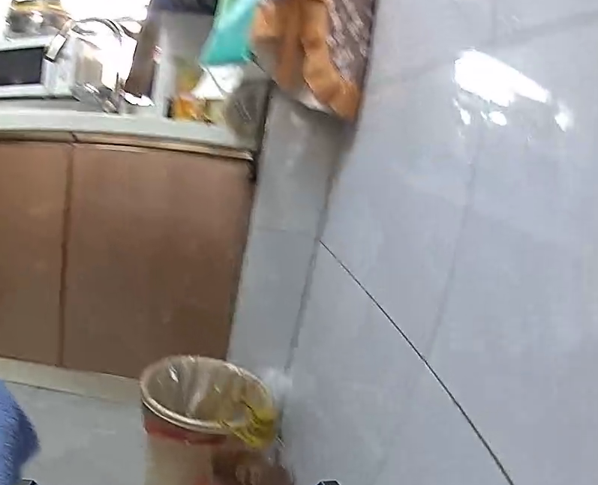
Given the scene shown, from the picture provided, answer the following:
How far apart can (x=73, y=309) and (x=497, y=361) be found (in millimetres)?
1108

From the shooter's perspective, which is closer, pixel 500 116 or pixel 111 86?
pixel 500 116

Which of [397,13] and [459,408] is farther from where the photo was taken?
[397,13]

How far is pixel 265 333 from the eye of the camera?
1021 millimetres

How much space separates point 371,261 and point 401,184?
119mm

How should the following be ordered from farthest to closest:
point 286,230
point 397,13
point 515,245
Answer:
1. point 286,230
2. point 397,13
3. point 515,245

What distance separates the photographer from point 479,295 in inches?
13.69

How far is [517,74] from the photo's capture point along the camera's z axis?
0.328m

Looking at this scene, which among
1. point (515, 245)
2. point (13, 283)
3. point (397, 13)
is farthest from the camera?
point (13, 283)

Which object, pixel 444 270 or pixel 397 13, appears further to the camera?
pixel 397 13

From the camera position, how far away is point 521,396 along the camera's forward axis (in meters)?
0.266

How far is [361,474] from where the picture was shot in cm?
48.0

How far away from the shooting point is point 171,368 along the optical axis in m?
0.932

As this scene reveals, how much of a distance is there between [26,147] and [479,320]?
3.641 feet

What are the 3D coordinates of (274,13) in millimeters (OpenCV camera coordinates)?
(-16, -432, 794)

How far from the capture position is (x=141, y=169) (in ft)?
3.546

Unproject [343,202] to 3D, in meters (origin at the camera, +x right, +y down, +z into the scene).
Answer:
(0.081, -0.073, 0.832)

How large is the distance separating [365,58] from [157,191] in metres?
0.606

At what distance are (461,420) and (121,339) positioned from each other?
1.040 m

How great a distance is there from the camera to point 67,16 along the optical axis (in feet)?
4.906

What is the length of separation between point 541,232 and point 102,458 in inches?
41.38

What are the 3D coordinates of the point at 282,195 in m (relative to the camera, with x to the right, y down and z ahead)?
(-0.031, -0.098, 0.962)

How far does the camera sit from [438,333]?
398 mm
